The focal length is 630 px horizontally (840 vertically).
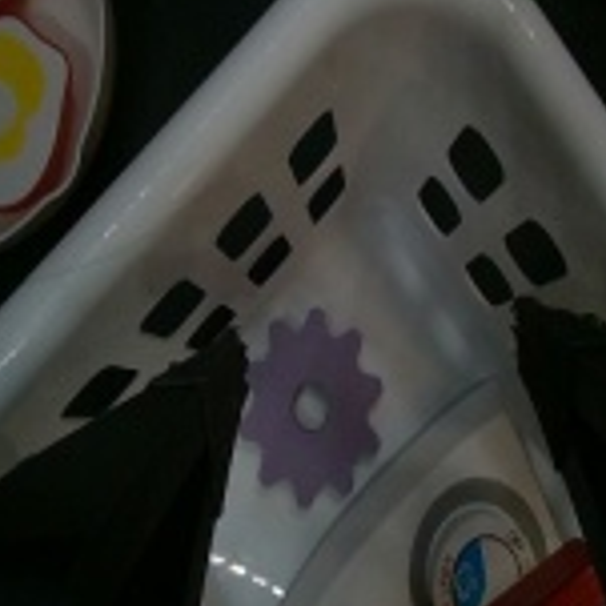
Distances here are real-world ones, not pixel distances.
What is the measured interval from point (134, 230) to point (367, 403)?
11.4 cm

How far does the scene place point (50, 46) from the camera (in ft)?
0.752

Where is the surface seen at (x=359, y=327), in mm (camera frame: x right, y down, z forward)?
(21, 7, 235)

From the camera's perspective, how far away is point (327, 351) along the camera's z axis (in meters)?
0.231

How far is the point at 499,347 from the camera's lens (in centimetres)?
22.0

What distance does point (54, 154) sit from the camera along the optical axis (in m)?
0.225

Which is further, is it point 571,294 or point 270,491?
point 270,491

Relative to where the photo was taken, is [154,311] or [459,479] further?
[459,479]

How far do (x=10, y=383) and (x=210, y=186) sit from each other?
0.052m

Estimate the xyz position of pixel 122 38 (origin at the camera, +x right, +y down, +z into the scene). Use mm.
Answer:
(-71, -79, 252)

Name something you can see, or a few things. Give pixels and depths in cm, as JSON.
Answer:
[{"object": "white basket", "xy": [339, 50], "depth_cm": 14.4}, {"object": "purple gear", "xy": [315, 403], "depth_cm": 23.3}]

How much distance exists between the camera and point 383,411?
0.759 feet

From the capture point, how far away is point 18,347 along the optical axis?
0.139m

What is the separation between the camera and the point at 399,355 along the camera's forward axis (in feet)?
0.767

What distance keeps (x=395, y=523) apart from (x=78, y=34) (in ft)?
0.579

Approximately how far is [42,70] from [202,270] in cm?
10.2

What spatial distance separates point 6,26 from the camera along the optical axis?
0.229 m

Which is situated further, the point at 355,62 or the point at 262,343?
the point at 262,343
